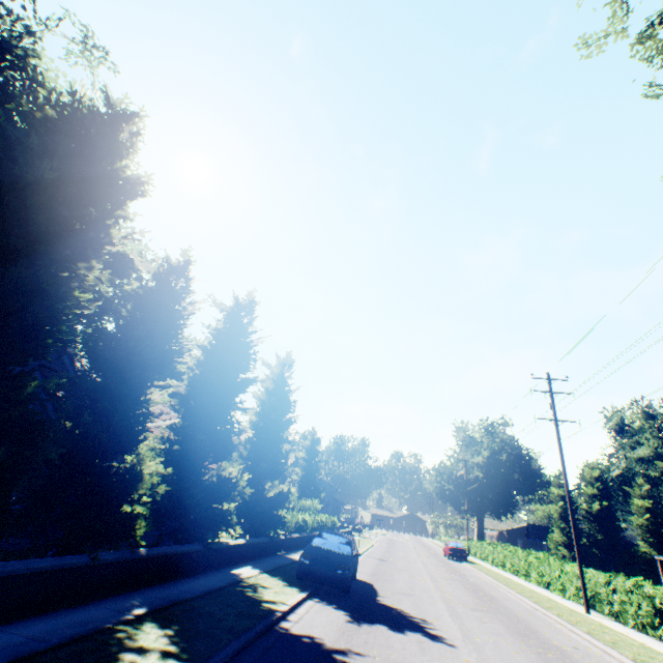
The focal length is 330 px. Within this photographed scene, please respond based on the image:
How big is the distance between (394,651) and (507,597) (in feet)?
45.2

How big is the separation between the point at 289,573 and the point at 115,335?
34.9 ft

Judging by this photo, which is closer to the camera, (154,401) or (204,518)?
(154,401)

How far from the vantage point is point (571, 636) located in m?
11.0

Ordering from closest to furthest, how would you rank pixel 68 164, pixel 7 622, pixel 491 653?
1. pixel 7 622
2. pixel 68 164
3. pixel 491 653

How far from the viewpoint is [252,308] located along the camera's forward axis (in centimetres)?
1524

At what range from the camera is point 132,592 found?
7.54 metres

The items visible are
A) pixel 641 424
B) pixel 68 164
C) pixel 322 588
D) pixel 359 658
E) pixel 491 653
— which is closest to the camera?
pixel 359 658

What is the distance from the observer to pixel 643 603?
12844 millimetres

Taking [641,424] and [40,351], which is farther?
[641,424]

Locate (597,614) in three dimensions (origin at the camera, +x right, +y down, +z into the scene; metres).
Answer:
(12.28, 13.09, 15.32)

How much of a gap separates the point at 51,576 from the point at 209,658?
3.35 meters

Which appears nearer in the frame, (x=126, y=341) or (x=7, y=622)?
(x=7, y=622)

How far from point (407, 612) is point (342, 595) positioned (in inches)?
85.8

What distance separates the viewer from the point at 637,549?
42.5 metres

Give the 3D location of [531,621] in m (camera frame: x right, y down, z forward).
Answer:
(7.39, 10.68, 12.23)

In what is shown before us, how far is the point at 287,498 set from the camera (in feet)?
56.1

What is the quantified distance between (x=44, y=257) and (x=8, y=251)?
0.59 metres

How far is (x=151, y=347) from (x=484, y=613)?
1461cm

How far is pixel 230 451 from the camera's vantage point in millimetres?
12438

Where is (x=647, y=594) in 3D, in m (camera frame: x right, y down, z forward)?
(12.25, 10.16, 12.83)

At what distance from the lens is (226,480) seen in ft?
39.5

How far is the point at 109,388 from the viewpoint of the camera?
8.84 m
